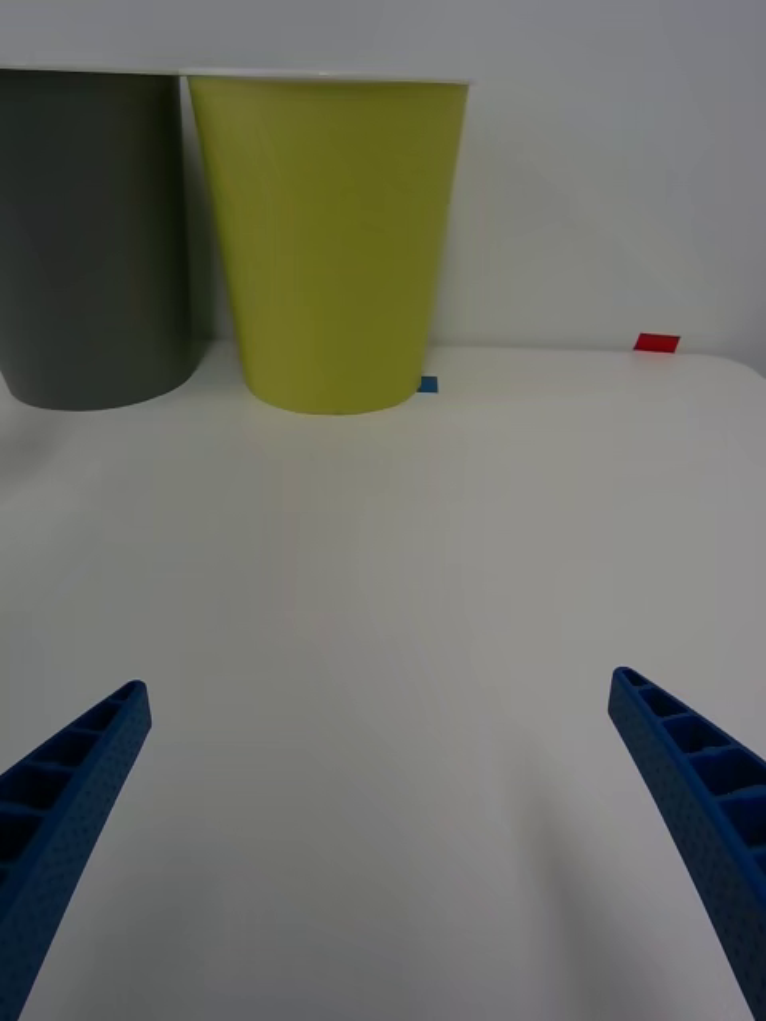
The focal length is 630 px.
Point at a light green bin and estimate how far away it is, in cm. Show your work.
Pixel: (332, 240)
Endpoints: (320, 413), (328, 81)
Size in the image = √((328 - 320)² + (413 - 81)²) = 332 px
Actual size ≈ 22.4 cm
Depth = focal length · actual size / size in the image = 630 · 22.4 / 332 = 42.5 cm
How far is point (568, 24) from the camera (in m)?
0.496
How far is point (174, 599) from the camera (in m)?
0.330
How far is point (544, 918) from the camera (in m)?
0.199
